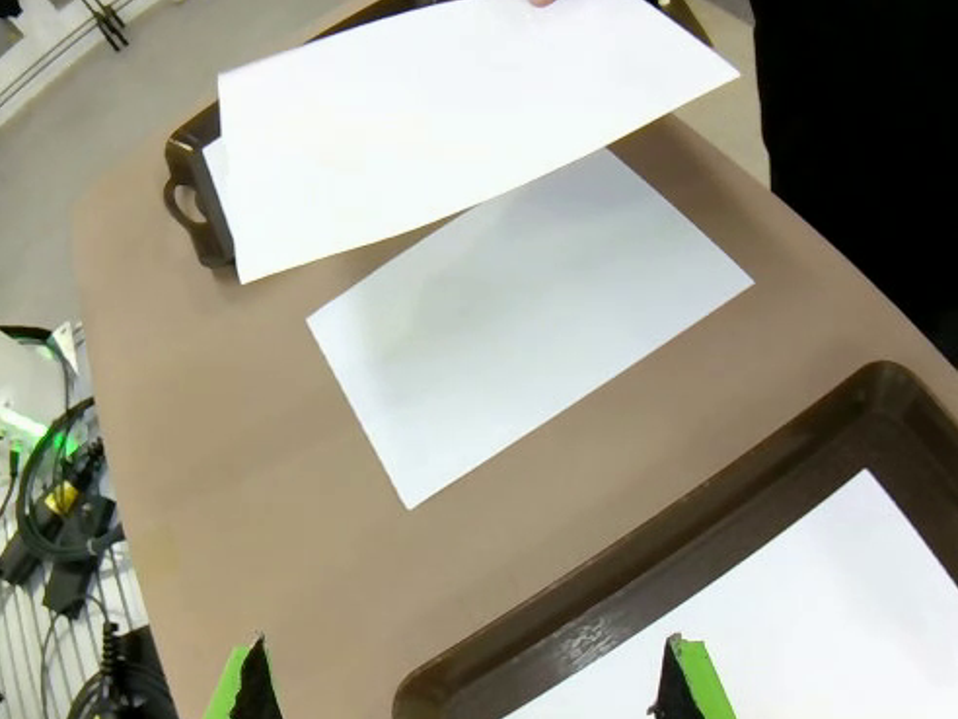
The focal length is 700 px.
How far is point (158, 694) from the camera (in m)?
0.636
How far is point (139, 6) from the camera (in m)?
3.311
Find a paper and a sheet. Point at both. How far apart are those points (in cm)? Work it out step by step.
Paper: pixel (842, 638), depth ~ 35.7 cm
Sheet: pixel (491, 326), depth ~ 52.2 cm
Difference across the image ~ 28.2 cm
Depth difference = 52.2 - 35.7 = 16.5 cm
Total distance = sqrt(difference across the image**2 + depth difference**2) = sqrt(28.2**2 + 16.5**2) = 32.7 cm
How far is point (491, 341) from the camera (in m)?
0.517
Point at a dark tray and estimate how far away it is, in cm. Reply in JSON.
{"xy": [881, 425], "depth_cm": 39.5}
